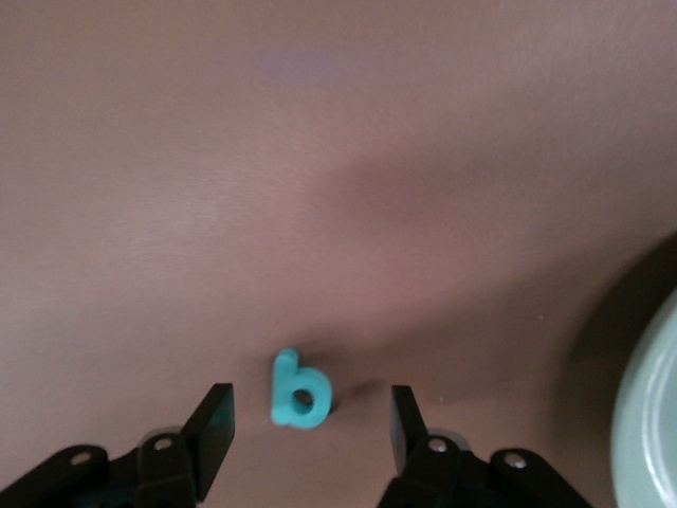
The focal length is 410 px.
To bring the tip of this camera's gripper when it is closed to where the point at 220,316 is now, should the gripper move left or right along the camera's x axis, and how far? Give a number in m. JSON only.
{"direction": "left", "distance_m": 0.041}

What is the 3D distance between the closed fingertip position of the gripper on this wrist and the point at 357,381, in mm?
21

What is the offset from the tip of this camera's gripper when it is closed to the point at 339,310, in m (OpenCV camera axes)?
(0.010, -0.037, 0.005)

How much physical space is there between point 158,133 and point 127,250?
0.167 feet

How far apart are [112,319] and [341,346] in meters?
0.102

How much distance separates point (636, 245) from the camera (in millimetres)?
153

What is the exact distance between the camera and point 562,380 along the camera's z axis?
0.537ft

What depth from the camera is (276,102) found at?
6.19 inches

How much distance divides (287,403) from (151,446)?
0.066 meters

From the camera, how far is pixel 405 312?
16.6cm

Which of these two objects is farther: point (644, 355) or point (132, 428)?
point (132, 428)

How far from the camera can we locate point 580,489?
6.70 inches

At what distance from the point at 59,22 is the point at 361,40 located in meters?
0.120

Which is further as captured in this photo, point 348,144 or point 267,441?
point 267,441

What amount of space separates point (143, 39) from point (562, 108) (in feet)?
0.528

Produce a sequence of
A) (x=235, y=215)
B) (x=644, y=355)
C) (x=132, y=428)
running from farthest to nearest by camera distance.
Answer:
(x=132, y=428) > (x=235, y=215) > (x=644, y=355)

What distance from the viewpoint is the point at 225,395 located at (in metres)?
0.146

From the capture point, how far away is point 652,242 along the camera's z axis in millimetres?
152

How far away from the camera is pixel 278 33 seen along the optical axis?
0.153 meters

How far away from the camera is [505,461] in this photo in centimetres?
10.4

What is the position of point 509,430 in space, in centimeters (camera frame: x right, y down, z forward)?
(7.0, 7.3, 17.0)

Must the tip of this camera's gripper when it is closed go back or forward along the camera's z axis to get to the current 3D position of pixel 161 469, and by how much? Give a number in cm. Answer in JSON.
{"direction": "back", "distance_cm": 6.1}

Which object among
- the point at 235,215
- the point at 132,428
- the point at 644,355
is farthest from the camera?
the point at 132,428

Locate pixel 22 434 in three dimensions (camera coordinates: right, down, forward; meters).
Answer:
(-0.153, 0.086, 0.195)

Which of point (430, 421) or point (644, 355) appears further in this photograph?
point (430, 421)

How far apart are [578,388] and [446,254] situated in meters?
0.076

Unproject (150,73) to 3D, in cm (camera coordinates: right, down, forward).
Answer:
(-7.5, -7.2, 16.0)
